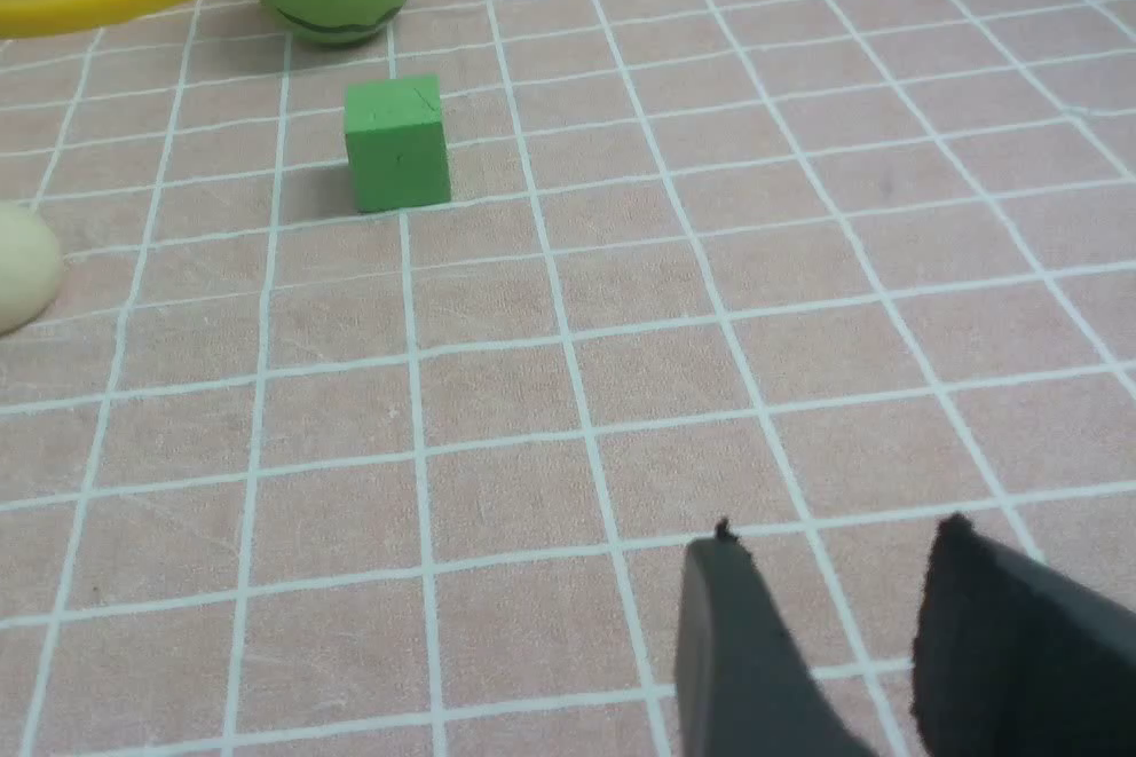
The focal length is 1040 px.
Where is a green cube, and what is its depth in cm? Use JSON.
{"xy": [395, 111], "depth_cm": 37.5}
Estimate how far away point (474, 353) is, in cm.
33.0
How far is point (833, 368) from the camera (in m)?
0.307
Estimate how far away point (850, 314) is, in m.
0.322
